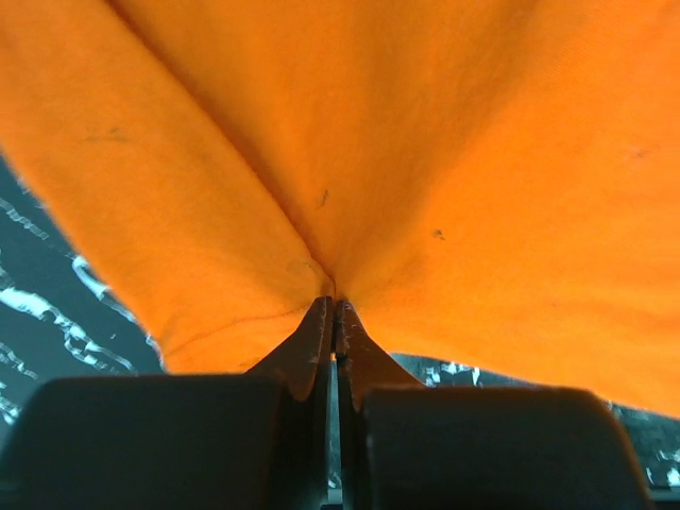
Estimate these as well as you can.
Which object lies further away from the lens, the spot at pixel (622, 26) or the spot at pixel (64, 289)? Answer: The spot at pixel (64, 289)
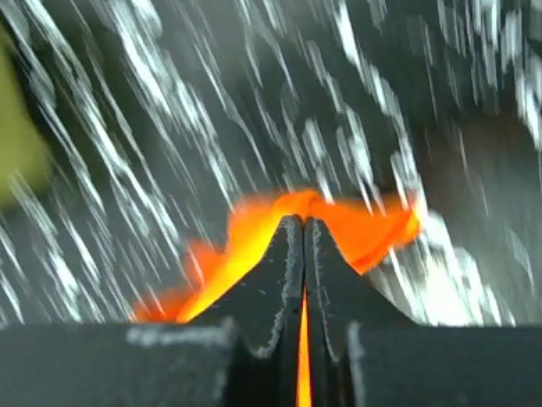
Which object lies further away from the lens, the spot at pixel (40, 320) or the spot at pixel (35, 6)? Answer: The spot at pixel (40, 320)
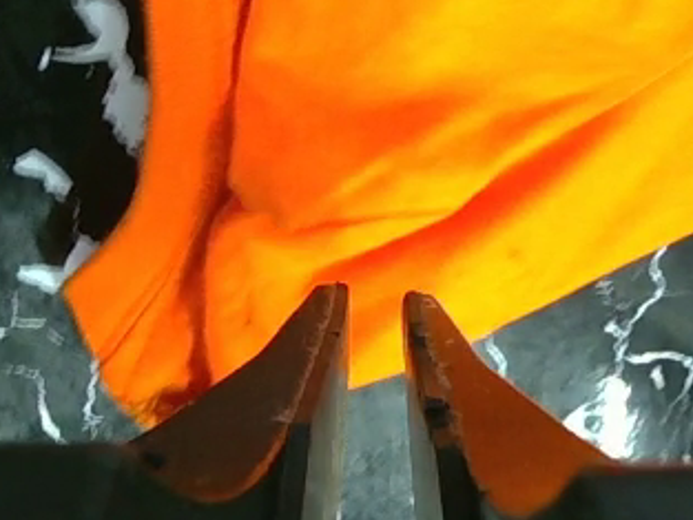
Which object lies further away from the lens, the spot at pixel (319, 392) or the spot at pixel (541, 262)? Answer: The spot at pixel (541, 262)
